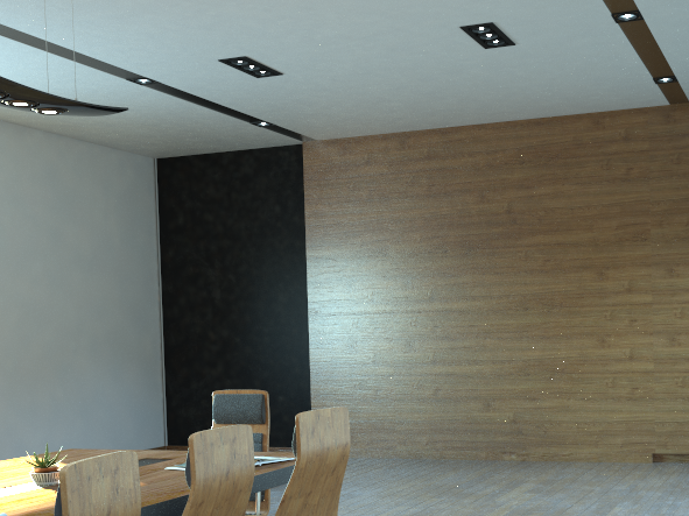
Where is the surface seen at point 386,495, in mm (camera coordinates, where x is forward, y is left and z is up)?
(9008, -367, -2106)

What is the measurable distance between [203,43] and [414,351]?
15.4 feet

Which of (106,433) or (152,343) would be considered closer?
(106,433)

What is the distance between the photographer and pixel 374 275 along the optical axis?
11.9 metres

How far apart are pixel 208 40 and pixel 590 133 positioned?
4580 millimetres

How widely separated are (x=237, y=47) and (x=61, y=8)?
1.46 metres

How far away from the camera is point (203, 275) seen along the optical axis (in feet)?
42.7

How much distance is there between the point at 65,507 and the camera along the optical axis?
273cm

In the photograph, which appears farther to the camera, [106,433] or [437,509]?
[106,433]

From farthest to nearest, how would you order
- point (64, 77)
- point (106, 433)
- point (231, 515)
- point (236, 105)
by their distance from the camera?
point (106, 433) → point (236, 105) → point (64, 77) → point (231, 515)

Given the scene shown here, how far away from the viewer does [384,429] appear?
11773mm

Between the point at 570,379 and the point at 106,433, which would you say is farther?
the point at 106,433

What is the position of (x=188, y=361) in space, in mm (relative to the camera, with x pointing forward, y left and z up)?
(13041, 1948, -1305)

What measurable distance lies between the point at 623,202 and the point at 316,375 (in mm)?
4056

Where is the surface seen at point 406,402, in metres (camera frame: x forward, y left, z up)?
(11.68, -0.70, -1.65)

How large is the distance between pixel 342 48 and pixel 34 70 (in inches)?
103

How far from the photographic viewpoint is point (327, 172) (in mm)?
12257

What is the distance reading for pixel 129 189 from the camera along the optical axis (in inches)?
507

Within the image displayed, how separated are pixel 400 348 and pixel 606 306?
2402 mm

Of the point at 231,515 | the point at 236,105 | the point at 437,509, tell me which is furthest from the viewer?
the point at 236,105

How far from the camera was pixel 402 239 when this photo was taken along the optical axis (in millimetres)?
11807

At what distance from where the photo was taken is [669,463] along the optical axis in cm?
1042

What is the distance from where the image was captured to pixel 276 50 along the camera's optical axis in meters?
8.50
